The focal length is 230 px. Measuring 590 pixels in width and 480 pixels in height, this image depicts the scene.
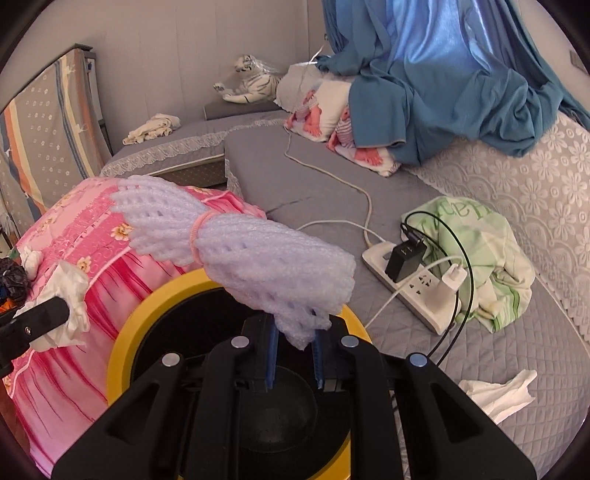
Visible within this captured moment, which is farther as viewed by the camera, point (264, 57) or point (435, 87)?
point (264, 57)

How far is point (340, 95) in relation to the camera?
94.2 centimetres

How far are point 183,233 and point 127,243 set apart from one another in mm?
223

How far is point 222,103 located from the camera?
1781 mm

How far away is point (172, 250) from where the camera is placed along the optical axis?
107 millimetres

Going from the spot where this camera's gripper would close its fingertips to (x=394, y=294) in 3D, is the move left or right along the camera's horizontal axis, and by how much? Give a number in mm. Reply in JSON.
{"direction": "right", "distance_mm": 156}

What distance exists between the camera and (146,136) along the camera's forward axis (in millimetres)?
1433

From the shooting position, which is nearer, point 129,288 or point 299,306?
point 299,306

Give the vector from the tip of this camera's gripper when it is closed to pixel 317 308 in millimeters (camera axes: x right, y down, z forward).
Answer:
(8, -10, -44)

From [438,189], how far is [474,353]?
61.7 centimetres

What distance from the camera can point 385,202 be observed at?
0.580m

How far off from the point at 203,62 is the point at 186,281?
2.363m

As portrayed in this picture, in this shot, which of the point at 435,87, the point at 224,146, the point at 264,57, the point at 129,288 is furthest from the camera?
the point at 264,57

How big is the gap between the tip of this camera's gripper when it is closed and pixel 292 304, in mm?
43

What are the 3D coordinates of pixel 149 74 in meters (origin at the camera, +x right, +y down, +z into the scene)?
(-1.424, -1.622, 1.417)

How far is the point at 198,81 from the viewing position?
5.531 feet

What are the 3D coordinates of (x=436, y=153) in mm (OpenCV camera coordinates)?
(503, -308, 650)

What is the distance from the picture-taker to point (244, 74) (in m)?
1.636

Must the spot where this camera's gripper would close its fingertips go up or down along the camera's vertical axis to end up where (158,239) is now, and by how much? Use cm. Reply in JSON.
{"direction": "up", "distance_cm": 3.7}

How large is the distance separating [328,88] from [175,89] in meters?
1.650

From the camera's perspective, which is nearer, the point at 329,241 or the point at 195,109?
the point at 329,241

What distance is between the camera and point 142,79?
140.7 cm

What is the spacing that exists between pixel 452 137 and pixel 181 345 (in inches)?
31.31

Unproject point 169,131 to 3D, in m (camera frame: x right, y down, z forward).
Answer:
(-1.015, -0.878, 1.480)

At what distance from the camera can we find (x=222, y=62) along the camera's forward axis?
5.407ft

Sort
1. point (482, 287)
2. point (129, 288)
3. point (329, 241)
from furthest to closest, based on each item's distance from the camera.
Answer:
point (329, 241), point (482, 287), point (129, 288)

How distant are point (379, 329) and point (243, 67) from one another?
7.124ft
